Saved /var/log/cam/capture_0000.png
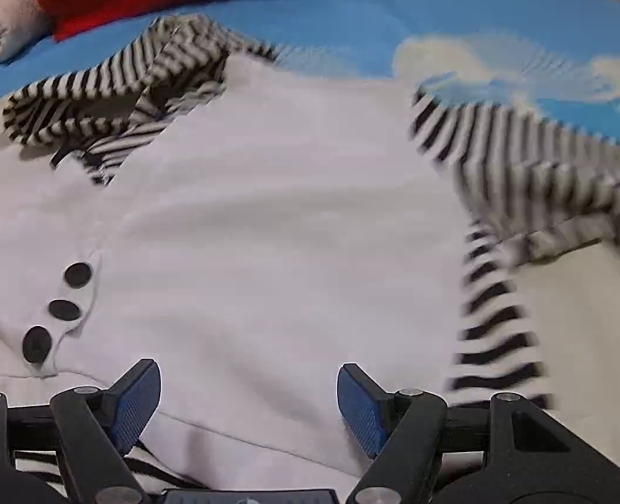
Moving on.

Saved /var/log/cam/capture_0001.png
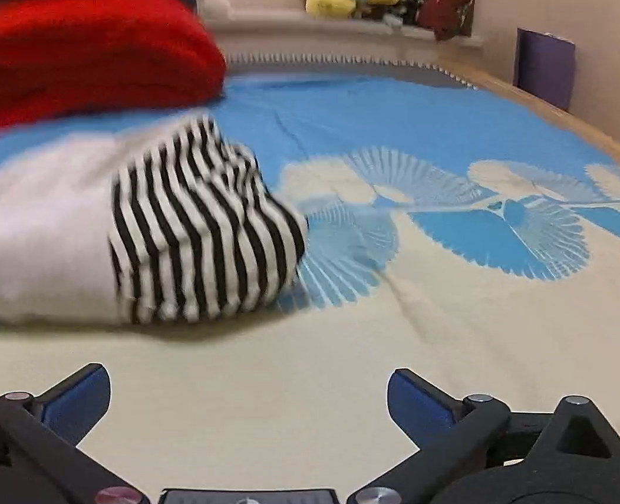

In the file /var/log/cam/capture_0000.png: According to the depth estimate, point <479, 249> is nine inches from the camera.
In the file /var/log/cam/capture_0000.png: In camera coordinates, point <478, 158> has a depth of twelve inches.
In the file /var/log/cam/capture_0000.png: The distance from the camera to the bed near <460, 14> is twenty-four inches.
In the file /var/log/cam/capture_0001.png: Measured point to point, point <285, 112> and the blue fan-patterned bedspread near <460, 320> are twenty-three inches apart.
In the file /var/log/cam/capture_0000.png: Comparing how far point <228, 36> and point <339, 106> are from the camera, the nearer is point <339, 106>.
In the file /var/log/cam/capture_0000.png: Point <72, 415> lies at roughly three inches from the camera.
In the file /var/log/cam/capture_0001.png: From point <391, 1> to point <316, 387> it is fifty-eight inches.
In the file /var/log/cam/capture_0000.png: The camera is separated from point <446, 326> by eight inches.
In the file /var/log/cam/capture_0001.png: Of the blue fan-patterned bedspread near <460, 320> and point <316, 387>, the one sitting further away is the blue fan-patterned bedspread near <460, 320>.
